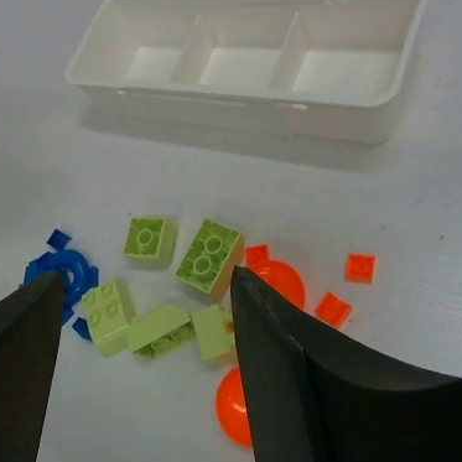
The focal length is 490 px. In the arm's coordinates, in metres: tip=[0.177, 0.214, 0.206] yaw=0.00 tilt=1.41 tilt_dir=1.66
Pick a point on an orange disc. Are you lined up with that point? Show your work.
Orange disc: pixel (231, 404)
Spot straight below the gripper: (304, 382)
Gap right in the image ≈ -0.042 m
Gap up in the image ≈ -0.012 m
Image right, in the arm's axes = (cos(yaw), sin(yaw)) = (cos(0.00), sin(0.00)) = (1.000, 0.000)
Image up, in the arm's axes = (-sin(yaw), cos(yaw)) = (0.000, 1.000)
Move = gap right × image right + gap up × image up = -0.042 × (1.000, 0.000) + (-0.012) × (0.000, 1.000) = (-0.042, -0.012) m
Target = tip + move = (0.177, 0.214) + (-0.042, -0.012) = (0.135, 0.202) m
Distance to move = √((-0.042)² + (-0.012)²) = 0.044 m
Lined up (within 0.02 m)? 0.044 ≥ 0.02, so no
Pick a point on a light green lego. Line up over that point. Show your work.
Light green lego: pixel (109, 311)
Spot straight below the gripper: (304, 382)
Gap right in the image ≈ -0.129 m
Gap up in the image ≈ 0.058 m
Image right, in the arm's axes = (cos(yaw), sin(yaw)) = (cos(0.00), sin(0.00)) = (1.000, 0.000)
Image up, in the arm's axes = (-sin(yaw), cos(yaw)) = (0.000, 1.000)
Move = gap right × image right + gap up × image up = -0.129 × (1.000, 0.000) + 0.058 × (0.000, 1.000) = (-0.129, 0.058) m
Target = tip + move = (0.177, 0.214) + (-0.129, 0.058) = (0.048, 0.272) m
Distance to move = √((-0.129)² + 0.058²) = 0.141 m
Lined up before moving (within 0.02 m)? 0.141 ≥ 0.02, so no
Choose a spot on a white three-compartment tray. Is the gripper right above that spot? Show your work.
White three-compartment tray: pixel (305, 57)
Spot straight below the gripper: (304, 382)
Gap right in the image ≈ 0.039 m
Gap up in the image ≈ 0.238 m
Image right, in the arm's axes = (cos(yaw), sin(yaw)) = (cos(0.00), sin(0.00)) = (1.000, 0.000)
Image up, in the arm's axes = (-sin(yaw), cos(yaw)) = (0.000, 1.000)
Move = gap right × image right + gap up × image up = 0.039 × (1.000, 0.000) + 0.238 × (0.000, 1.000) = (0.039, 0.238) m
Target = tip + move = (0.177, 0.214) + (0.039, 0.238) = (0.216, 0.452) m
Distance to move = √(0.039² + 0.238²) = 0.241 m
Lined up (within 0.02 m)? 0.241 ≥ 0.02, so no
